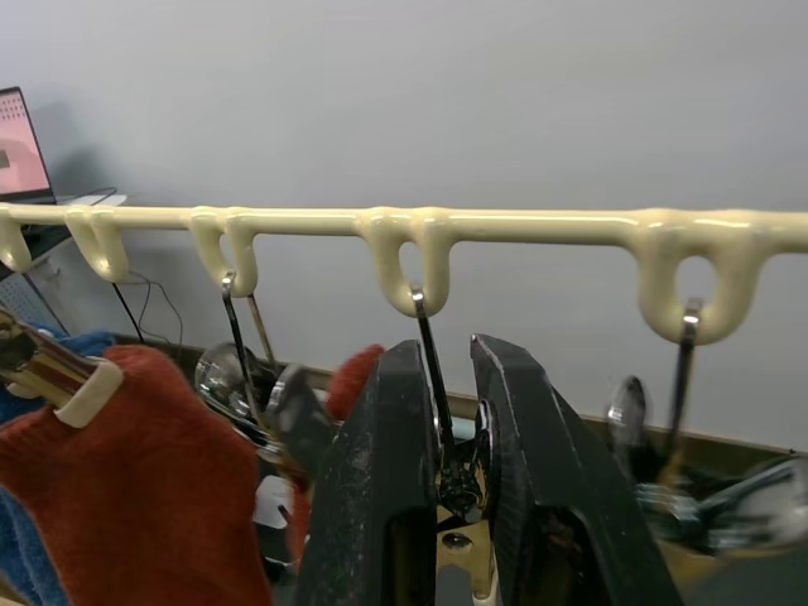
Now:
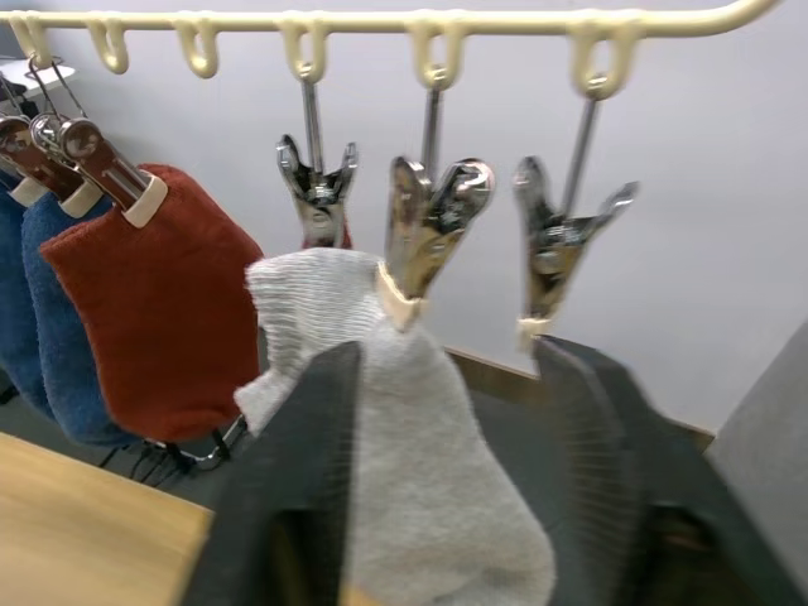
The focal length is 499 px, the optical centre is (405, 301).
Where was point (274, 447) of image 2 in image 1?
on the gripper
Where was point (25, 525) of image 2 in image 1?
out of view
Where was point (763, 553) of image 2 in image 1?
on the gripper
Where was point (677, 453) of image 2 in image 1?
on the gripper
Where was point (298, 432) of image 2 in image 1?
on the gripper
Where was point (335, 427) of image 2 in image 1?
on the gripper
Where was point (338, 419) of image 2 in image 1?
on the gripper
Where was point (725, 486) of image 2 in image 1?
on the gripper
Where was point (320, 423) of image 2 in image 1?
on the gripper
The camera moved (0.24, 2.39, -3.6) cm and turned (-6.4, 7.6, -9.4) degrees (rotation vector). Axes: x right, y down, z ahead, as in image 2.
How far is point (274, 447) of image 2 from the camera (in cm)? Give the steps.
Same point in image 1: it moves with the camera, so can't triangulate
Depth by eye ~ 6.9 cm
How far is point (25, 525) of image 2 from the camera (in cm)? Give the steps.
Same point in image 1: out of view, so can't triangulate
Depth by eye ~ 35.6 cm
